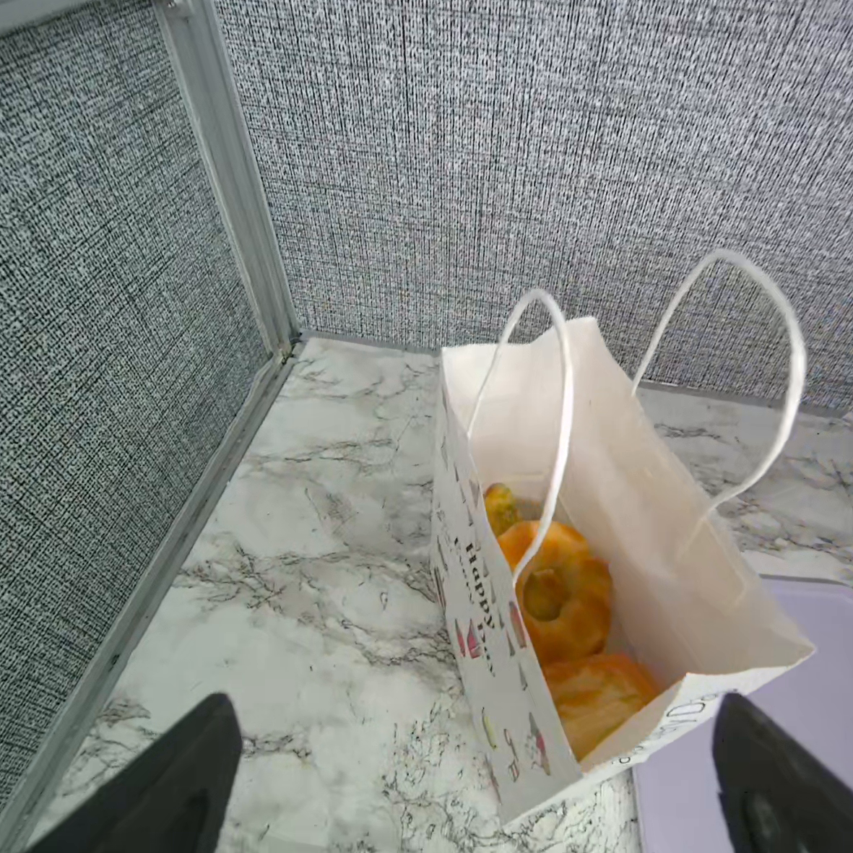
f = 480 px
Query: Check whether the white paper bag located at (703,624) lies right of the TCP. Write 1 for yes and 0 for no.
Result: 1
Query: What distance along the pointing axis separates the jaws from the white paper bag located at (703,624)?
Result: 12.3 cm.
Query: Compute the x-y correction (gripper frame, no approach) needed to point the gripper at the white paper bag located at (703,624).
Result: 12.3 cm right, 10.4 cm down.
